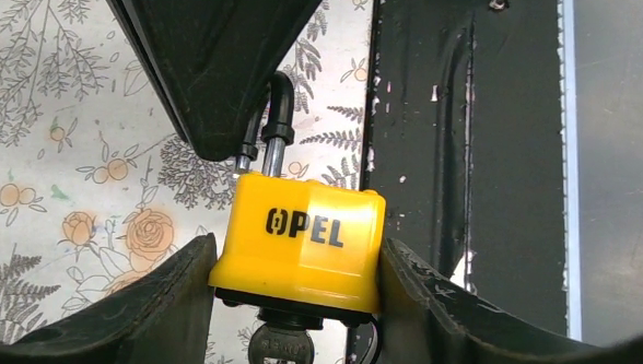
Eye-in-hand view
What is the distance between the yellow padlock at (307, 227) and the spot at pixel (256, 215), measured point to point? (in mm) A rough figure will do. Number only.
15
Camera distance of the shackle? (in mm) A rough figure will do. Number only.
148
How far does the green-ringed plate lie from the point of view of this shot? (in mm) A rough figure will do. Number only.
No green-ringed plate in view.
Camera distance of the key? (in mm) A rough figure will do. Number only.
132
